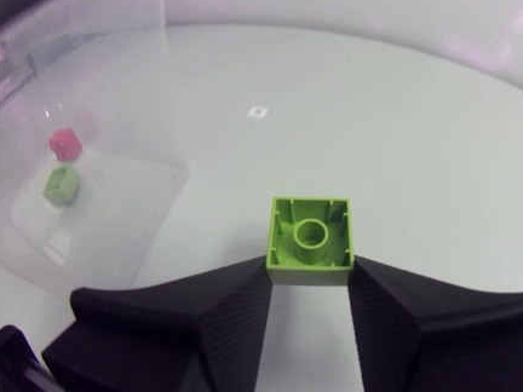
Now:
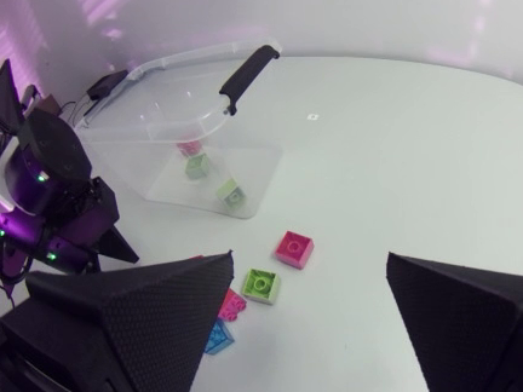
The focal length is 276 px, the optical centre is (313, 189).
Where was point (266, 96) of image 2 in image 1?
[198, 72]
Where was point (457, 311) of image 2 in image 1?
on the gripper
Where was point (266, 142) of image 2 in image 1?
[170, 150]
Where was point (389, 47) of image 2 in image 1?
[391, 28]
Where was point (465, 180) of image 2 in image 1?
[518, 272]
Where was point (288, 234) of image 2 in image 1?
hidden
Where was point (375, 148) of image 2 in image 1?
[367, 190]
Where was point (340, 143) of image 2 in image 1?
[299, 170]
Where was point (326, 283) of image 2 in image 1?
out of view
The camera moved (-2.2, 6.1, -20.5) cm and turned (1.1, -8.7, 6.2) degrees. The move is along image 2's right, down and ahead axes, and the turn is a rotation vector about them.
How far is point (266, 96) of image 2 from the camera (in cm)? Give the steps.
Match in image 1: (198, 72)
Lens distortion: too large to triangulate
Depth by eye ≈ 55.7 cm
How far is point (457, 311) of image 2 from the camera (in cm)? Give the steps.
Match in image 1: it moves with the camera, so can't triangulate
Depth by eye ≈ 6.0 cm
